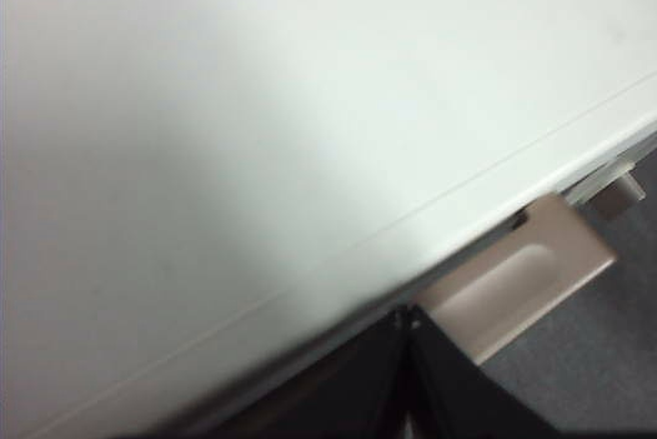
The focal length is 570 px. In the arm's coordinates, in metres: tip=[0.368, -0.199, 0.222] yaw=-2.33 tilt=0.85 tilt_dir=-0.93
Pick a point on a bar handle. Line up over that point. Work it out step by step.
Bar handle: at (522, 284)
Going straight down, the gripper lands at: (405, 354)
Offset right in the picture ≈ 0.033 m
Offset up in the picture ≈ 0.022 m
Picture right, in the arm's axes = (cos(yaw), sin(yaw)) = (cos(-2.33), sin(-2.33)) = (-0.688, -0.725)
Picture up, in the arm's axes = (-sin(yaw), cos(yaw)) = (0.725, -0.688)
Move = offset right × picture right + offset up × picture up = 0.033 × (-0.688, -0.725) + 0.022 × (0.725, -0.688) = (-0.007, -0.039) m
New position = tip + move = (0.368, -0.199) + (-0.007, -0.039) = (0.361, -0.238) m
Distance to move = √((-0.007)² + (-0.039)²) = 0.040 m
Lined up already (within 0.02 m)? 0.040 ≥ 0.02, so no
